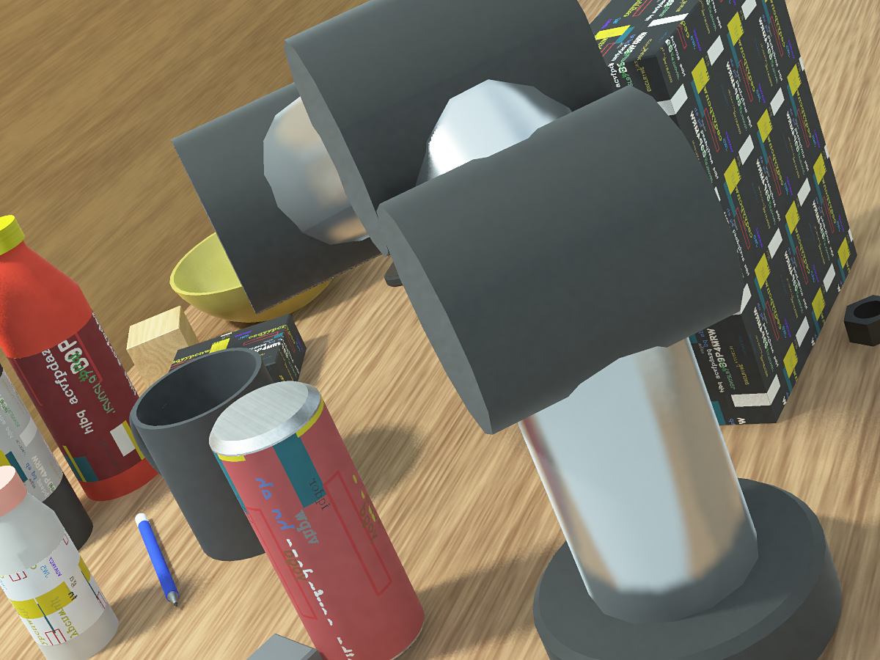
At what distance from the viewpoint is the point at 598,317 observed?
532 millimetres

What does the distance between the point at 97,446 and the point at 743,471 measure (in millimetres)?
409

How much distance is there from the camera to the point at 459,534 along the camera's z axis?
30.58 inches

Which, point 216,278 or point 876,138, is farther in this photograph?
point 216,278

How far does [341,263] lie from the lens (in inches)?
29.22

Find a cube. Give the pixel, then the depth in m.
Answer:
(159, 343), 1.056 m

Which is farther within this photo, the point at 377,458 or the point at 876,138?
the point at 876,138

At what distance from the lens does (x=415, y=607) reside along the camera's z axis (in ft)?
2.33

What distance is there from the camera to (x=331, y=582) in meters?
0.68

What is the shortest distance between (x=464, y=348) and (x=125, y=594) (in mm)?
399

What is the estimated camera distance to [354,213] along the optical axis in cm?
67.5

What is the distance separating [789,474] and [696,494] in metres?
0.15

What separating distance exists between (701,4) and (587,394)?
248mm

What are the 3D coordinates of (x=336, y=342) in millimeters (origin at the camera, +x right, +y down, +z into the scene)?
(-70, 8, 1034)

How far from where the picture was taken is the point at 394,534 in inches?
31.49

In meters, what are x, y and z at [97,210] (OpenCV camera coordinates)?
(-0.338, -0.118, 1.514)

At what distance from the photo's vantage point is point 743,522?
1.993 ft

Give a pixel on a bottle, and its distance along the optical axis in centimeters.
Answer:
(68,369), 91.6 centimeters

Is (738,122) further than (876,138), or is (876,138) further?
(876,138)
